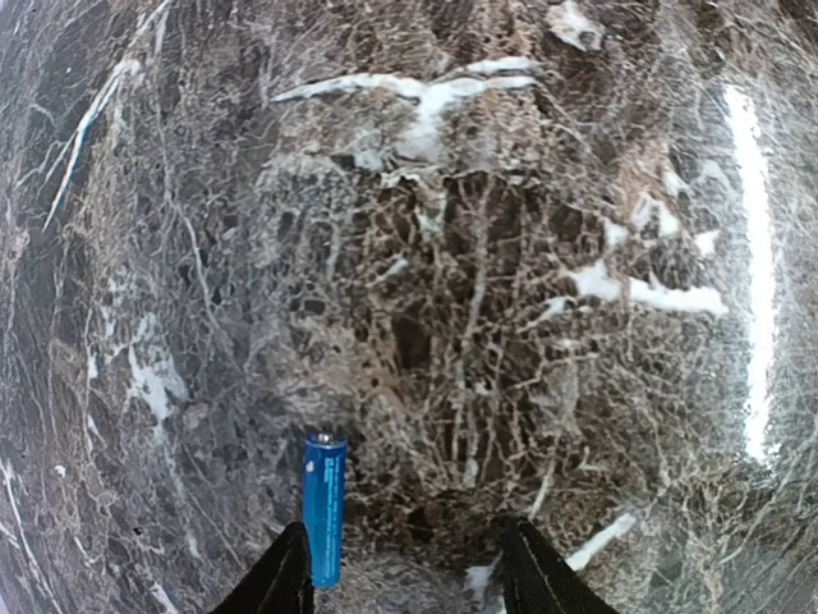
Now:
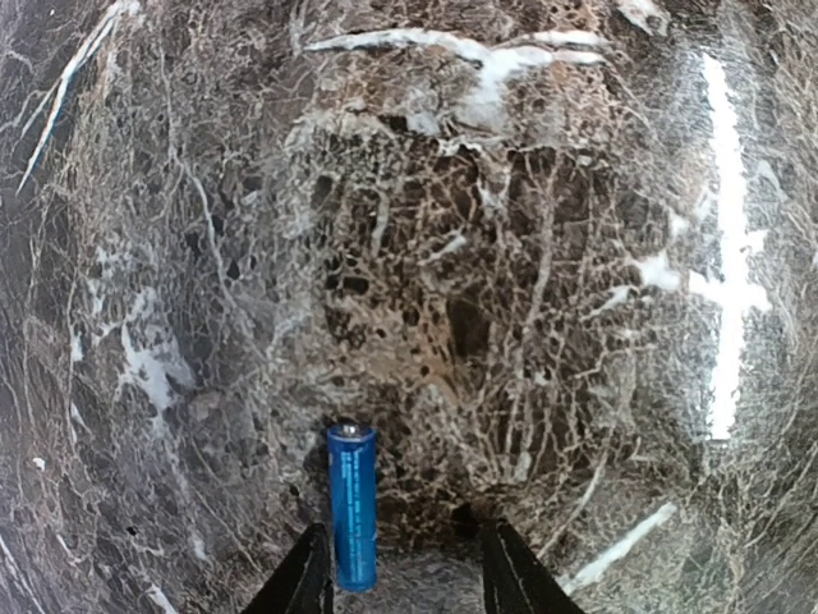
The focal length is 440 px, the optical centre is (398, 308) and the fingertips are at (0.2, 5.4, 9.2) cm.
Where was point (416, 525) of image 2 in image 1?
[376, 528]
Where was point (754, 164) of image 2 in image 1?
[699, 165]
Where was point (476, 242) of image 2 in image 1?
[415, 264]
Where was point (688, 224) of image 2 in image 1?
[626, 232]
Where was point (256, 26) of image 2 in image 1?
[232, 81]
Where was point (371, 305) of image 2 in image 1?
[327, 324]
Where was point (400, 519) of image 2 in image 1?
[361, 522]
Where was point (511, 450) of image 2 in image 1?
[458, 458]
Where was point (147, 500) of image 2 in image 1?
[150, 502]
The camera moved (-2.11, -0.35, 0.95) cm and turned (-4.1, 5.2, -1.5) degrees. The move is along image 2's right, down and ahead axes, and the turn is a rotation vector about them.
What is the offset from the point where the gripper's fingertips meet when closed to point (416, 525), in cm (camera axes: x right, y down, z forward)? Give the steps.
In image 1: (376, 528)
Lens distortion: large, but it has little effect on this depth
Without the rotation = (376, 528) rotated by (4.1, -5.2, 1.5) degrees = (332, 491)
Parallax in x = 332 − 416 = -84 px
Pixels from centre = 332 − 398 = -66 px
Depth = (focal length × move right − pixels from centre × move ahead) / parallax = (440 × (-2.11) − (-66) × 0.95) / (-84) = (-928.4 − (-62.7)) / (-84) = -865.7 / (-84) = 10.3 cm
Right of the camera ≈ 0.5 cm
Down from the camera ≈ 5.5 cm
Offset = (right, down, depth) − fingertips = (0.5, 5.5, 10.3) − (0.2, 5.4, 9.2) = (0.3, 0.1, 1.1) cm
Between the fingers? maybe
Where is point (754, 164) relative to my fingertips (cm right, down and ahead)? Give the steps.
In image 1: (699, 165)
Lens distortion: too large to triangulate
Estimated depth ≈ 7.7 cm
Right of the camera ≈ 8.6 cm
Down from the camera ≈ -3.5 cm
Offset = (right, down, depth) − fingertips = (8.6, -3.5, 7.7) − (0.2, 5.4, 9.2) = (8.4, -8.9, -1.5) cm
Between the fingers? no
